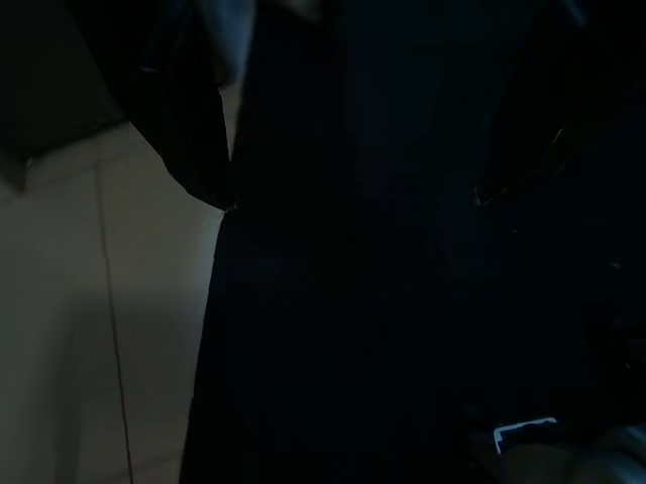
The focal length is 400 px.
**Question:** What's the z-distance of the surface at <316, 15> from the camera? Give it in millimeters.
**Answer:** I'd estimate 931 mm.

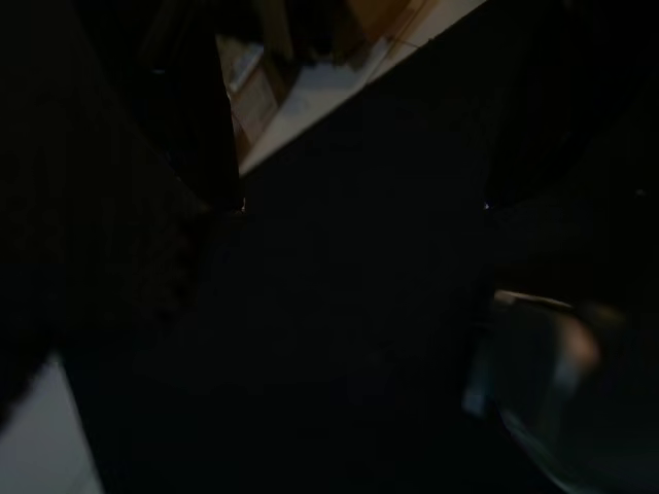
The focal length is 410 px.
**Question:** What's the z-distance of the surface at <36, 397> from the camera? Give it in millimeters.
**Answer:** I'd estimate 668 mm.

